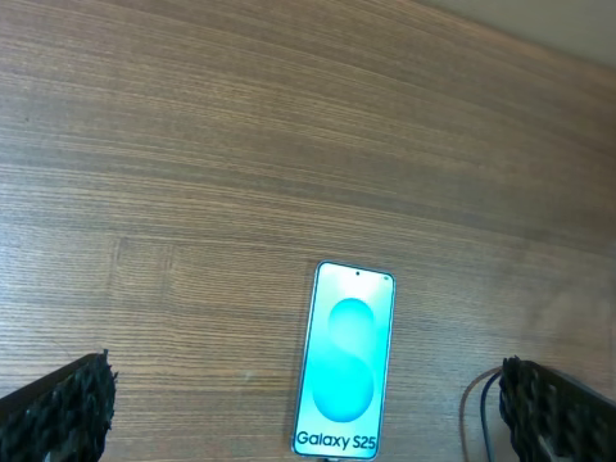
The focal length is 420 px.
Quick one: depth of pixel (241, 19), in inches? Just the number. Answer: 14.5
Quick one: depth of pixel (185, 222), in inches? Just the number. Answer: 12.6
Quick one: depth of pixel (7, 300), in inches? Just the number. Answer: 10.8
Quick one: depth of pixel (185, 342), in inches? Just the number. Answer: 11.9
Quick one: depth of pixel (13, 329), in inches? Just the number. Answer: 10.7
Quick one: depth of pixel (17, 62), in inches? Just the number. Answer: 12.0
